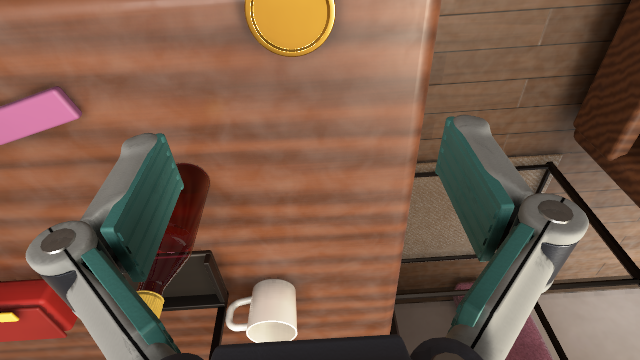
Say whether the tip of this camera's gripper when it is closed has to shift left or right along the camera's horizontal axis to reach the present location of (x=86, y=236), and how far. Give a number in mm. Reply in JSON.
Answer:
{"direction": "left", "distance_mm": 53}

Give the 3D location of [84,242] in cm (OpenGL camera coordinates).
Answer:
(-5.7, -1.5, -9.0)

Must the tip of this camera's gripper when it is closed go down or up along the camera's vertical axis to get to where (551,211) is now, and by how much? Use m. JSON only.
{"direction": "down", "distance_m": 0.018}

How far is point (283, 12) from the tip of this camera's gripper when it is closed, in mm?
221

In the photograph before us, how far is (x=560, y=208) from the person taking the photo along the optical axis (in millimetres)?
92

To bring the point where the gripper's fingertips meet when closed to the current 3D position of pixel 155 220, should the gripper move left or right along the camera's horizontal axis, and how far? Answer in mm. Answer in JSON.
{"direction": "left", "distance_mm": 47}

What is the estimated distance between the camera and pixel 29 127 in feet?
1.236

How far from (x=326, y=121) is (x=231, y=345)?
0.351 m

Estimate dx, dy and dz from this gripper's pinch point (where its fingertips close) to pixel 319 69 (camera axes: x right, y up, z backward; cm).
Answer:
(0.4, 9.7, -22.5)

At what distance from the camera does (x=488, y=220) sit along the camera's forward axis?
10.2cm

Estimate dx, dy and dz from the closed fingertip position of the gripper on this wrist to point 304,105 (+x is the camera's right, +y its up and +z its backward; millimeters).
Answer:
(-12, 67, -251)

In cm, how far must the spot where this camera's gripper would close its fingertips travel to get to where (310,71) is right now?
24.5

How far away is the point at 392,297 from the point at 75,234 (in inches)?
24.33

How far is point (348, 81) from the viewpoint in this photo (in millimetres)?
371

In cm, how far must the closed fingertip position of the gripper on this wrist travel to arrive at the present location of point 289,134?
27.8

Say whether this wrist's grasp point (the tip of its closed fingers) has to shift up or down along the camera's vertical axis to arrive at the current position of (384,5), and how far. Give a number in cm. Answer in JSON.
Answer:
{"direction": "up", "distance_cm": 14.2}

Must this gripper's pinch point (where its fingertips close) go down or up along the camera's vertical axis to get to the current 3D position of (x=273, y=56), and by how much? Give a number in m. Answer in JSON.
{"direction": "up", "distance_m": 0.106}

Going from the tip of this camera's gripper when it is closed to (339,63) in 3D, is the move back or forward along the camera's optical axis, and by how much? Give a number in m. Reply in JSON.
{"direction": "forward", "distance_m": 0.222}

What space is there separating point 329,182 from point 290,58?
0.165 meters

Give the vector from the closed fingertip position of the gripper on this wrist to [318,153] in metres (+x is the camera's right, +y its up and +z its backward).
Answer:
(0.003, 0.020, -0.293)
